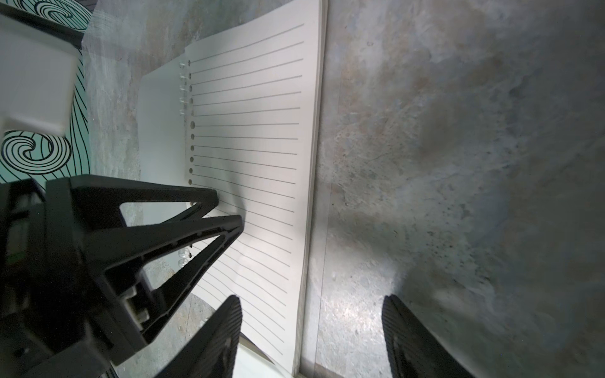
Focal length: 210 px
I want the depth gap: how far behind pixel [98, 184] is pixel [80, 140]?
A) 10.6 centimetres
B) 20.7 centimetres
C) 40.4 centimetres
C)

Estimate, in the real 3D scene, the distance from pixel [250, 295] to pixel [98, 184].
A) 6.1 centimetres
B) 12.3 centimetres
B)

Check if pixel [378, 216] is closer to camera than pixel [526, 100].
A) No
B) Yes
A)

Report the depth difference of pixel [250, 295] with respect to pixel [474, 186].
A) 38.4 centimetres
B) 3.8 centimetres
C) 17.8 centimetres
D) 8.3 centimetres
D)

